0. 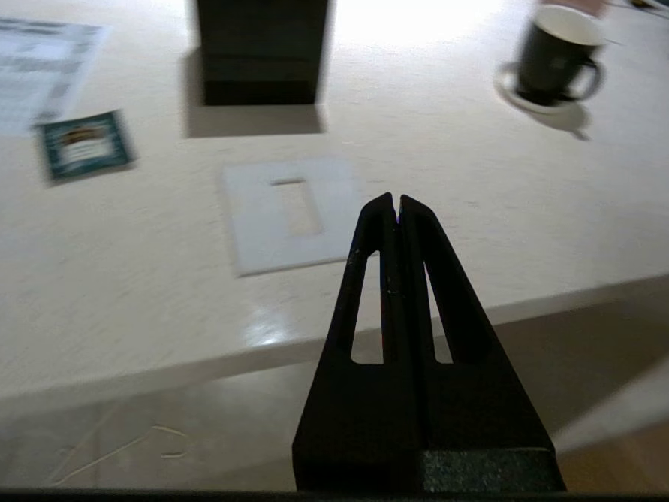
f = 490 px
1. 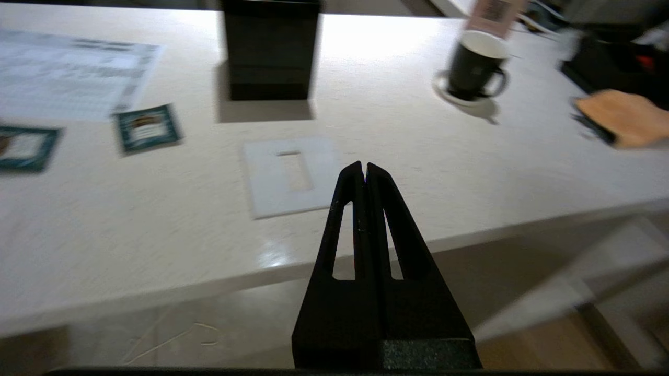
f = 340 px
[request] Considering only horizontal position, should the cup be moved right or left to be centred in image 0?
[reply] left
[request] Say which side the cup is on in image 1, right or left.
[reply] right
